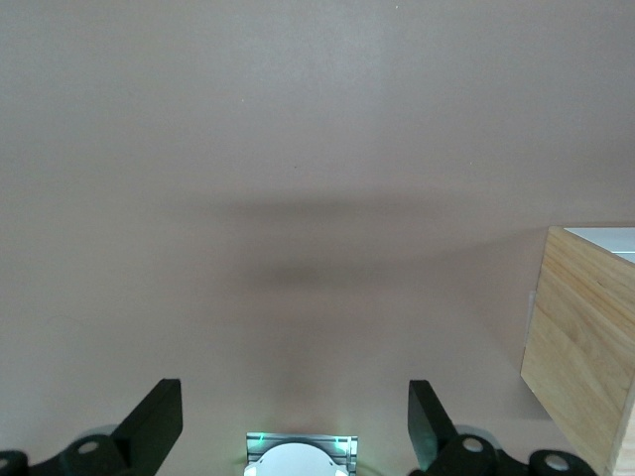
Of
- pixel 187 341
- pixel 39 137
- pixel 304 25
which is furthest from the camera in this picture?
pixel 187 341

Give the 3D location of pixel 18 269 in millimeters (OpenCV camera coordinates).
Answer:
(-407, 36, 513)

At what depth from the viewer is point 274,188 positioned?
0.466 meters

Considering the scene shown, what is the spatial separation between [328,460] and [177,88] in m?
0.575

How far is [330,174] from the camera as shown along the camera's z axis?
0.458m

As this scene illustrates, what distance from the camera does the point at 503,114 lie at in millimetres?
432

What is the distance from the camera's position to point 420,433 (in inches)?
5.16

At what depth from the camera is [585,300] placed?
41.4 cm

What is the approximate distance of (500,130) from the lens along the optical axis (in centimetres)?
43.8

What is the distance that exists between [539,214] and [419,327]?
0.693ft

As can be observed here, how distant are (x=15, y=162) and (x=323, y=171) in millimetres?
375

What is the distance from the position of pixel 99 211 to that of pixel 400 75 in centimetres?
39.9

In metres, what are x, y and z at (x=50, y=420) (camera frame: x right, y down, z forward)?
(-0.428, 0.282, 0.603)

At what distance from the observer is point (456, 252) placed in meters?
0.491

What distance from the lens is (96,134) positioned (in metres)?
0.450

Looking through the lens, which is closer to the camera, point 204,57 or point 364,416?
point 204,57

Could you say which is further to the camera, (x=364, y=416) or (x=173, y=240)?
(x=364, y=416)
